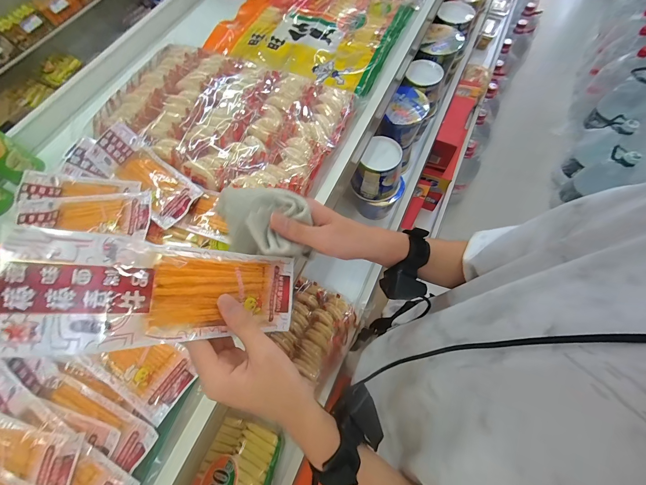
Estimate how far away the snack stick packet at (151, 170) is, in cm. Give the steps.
Endpoints: (98, 139), (187, 212)
Actual span: about 19.2 cm
Apparent span = sqrt((187 - 98)^2 + (212 - 139)^2) = 115 px
Focal length: about 280 px
Distance = focal length * actual span / apparent span = 280 * 19.2 / 115 = 46.7 cm
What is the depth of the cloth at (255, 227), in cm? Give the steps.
Endpoints: (216, 210), (310, 210)
Actual span: about 9.9 cm
Apparent span = 310 - 216 = 94 px
Distance = focal length * actual span / apparent span = 280 * 9.9 / 94 = 29.5 cm
